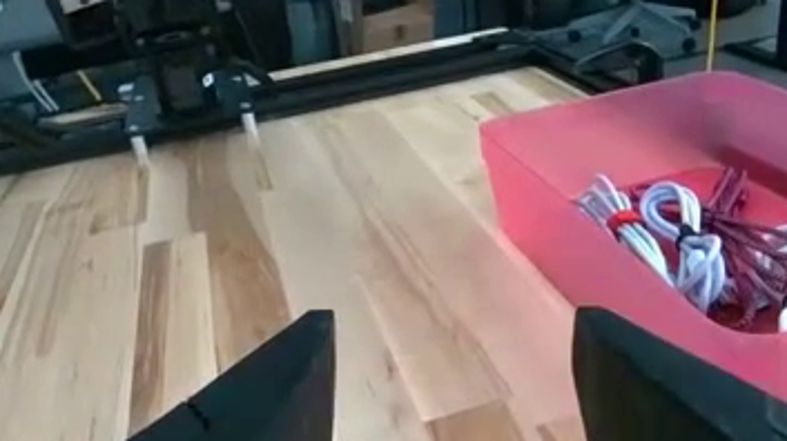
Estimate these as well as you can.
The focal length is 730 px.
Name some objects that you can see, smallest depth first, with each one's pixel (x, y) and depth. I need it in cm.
1. white cable bundle: [698, 277], 35.7 cm
2. white cable bundle: [603, 199], 42.8 cm

